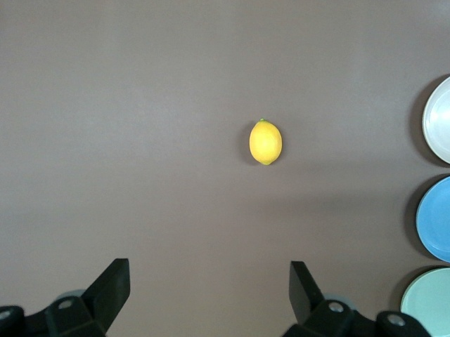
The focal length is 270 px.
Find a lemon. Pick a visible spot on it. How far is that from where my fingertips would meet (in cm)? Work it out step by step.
Where the fingertips would meet: pixel (210, 274), depth ~ 16.4 cm
Lemon: pixel (266, 142), depth ~ 52.8 cm
Ahead = object depth - fingertip depth = 52.8 - 16.4 = 36.4 cm
Right of the fingertips ~ 8.6 cm
Down from the fingertips ~ -11.9 cm
Total distance = sqrt(ahead**2 + right**2 + down**2) = sqrt(36.4**2 + 8.6**2 + (-11.9)**2) = 39.2 cm
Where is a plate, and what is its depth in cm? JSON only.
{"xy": [436, 112], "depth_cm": 56.0}
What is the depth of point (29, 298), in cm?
64.0
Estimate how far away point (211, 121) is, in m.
0.58
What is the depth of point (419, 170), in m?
0.58
